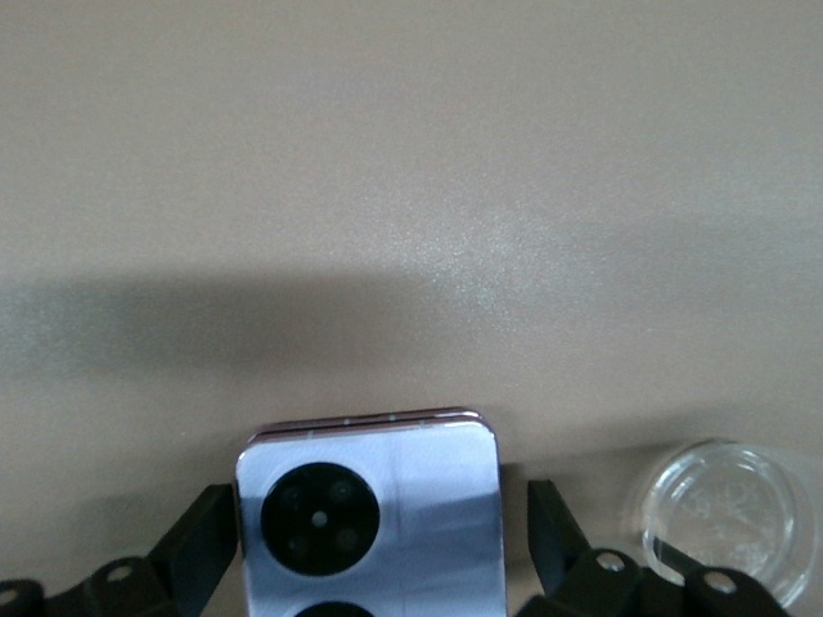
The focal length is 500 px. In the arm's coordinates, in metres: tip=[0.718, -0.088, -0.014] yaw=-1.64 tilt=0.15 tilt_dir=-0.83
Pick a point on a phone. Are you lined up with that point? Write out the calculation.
Phone: at (385, 516)
Spot straight below the gripper: (381, 491)
Gap right in the picture ≈ 0.000 m
Gap up in the picture ≈ 0.002 m
Picture right, in the arm's axes = (cos(yaw), sin(yaw)) = (cos(-1.64), sin(-1.64)) = (-0.069, -0.998)
Picture up, in the arm's axes = (-sin(yaw), cos(yaw)) = (0.998, -0.069)
Move = gap right · picture right + gap up · picture up = 0.000 · (-0.069, -0.998) + 0.002 · (0.998, -0.069) = (0.002, 0.000) m
Goal = tip + move = (0.718, -0.088) + (0.002, 0.000) = (0.720, -0.088) m
Length of the move = √(0.002² + 0.000²) = 0.002 m
Lined up (within 0.02 m)? 0.002 < 0.02, so yes
